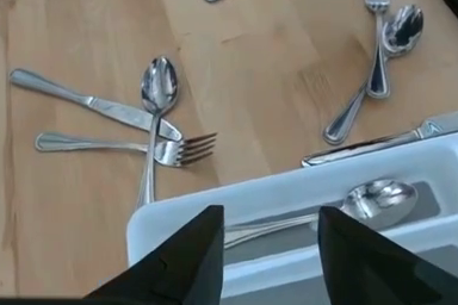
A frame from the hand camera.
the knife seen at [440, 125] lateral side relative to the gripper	right
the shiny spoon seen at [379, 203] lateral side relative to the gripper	right
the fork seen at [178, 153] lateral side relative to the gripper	left
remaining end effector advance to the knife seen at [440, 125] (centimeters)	24.9
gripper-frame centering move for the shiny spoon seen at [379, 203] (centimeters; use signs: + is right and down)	10.2, 8.8
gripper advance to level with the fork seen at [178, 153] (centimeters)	24.5
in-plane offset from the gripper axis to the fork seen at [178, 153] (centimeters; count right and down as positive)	-6.6, 7.2
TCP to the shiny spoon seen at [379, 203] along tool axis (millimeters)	176
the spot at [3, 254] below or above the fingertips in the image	below
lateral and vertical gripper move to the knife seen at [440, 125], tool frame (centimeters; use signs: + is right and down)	17.8, 4.5
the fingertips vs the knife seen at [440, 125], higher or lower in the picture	lower
